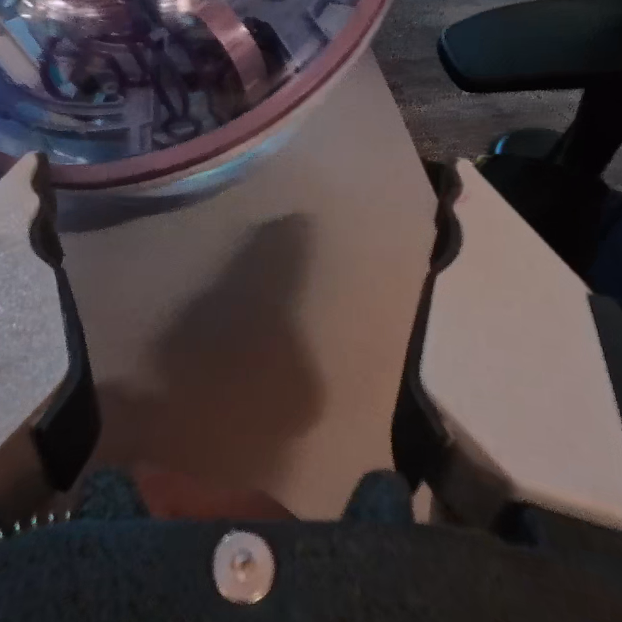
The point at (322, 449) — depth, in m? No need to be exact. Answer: 0.18 m
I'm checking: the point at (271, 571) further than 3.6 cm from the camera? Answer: yes
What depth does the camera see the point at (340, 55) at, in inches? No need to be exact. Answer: 5 in
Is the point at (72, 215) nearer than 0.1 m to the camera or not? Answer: no
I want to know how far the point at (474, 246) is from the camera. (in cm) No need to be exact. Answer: 10 cm
